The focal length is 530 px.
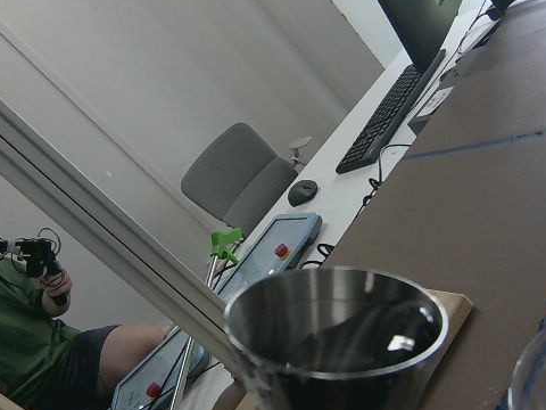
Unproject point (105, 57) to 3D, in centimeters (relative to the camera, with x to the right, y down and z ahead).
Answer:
(-80.5, -70.8, 257.6)

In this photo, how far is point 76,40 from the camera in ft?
8.28

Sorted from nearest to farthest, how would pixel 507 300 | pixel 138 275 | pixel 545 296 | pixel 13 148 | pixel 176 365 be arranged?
pixel 545 296
pixel 507 300
pixel 13 148
pixel 138 275
pixel 176 365

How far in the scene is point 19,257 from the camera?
1.24m

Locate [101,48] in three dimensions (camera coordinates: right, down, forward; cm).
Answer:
(-82.0, -75.0, 257.2)

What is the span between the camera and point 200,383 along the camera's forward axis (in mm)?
1033

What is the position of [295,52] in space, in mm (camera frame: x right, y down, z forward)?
(114, -775, 2705)

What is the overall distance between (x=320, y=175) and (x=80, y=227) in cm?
89.0

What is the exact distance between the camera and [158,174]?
2651 mm

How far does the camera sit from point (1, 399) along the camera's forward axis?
1175 millimetres

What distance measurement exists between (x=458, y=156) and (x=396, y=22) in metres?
0.34

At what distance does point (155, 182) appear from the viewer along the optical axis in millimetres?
2651

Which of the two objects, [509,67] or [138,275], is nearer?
[138,275]

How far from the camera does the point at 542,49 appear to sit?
2.605ft

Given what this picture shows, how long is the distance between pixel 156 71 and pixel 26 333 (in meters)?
1.54

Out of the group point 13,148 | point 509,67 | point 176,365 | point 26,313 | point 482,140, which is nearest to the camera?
point 13,148

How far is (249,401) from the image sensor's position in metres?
0.63

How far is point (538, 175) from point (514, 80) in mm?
267

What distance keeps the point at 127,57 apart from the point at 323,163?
154.2 centimetres

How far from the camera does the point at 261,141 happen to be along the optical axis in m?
2.47

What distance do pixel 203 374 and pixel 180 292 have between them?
44.5 cm

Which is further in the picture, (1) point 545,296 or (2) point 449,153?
(2) point 449,153

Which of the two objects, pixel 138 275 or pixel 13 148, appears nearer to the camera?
pixel 13 148
